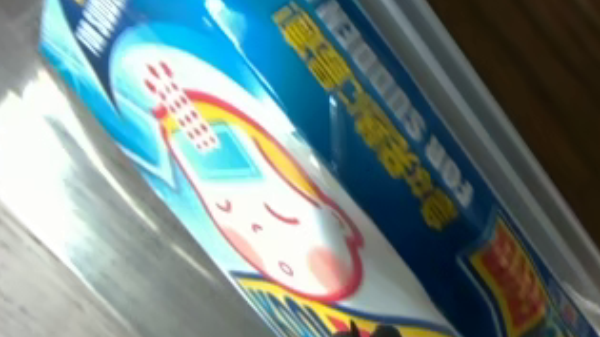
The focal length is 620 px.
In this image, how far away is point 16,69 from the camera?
194mm

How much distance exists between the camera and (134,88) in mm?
136

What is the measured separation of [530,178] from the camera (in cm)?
20.1

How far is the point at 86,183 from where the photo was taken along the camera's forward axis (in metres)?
0.202

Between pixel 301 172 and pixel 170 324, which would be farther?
pixel 170 324

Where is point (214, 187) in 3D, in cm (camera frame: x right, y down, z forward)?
(-1.8, 0.4, 13.9)

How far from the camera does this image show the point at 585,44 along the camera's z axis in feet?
0.630

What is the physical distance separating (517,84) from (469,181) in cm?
10.5

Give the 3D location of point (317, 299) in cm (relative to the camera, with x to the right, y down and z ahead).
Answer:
(0.4, 2.9, 13.7)

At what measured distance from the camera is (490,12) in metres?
0.190

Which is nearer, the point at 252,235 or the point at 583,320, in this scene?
the point at 583,320

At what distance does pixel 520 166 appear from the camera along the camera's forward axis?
200 millimetres

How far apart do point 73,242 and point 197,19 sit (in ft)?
0.429

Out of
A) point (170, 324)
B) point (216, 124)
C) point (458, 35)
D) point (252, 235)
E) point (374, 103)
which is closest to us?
point (374, 103)

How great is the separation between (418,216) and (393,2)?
10.6 cm

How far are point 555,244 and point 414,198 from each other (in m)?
0.130

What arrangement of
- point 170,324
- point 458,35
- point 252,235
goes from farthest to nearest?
point 170,324 > point 458,35 > point 252,235

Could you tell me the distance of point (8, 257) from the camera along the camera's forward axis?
0.679 ft

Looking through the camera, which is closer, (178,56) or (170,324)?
(178,56)

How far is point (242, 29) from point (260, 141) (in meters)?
0.022

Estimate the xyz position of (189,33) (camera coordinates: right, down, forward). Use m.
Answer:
(-0.017, -0.022, 0.102)

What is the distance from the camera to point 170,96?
0.405ft

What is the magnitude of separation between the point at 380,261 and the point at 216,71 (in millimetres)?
42
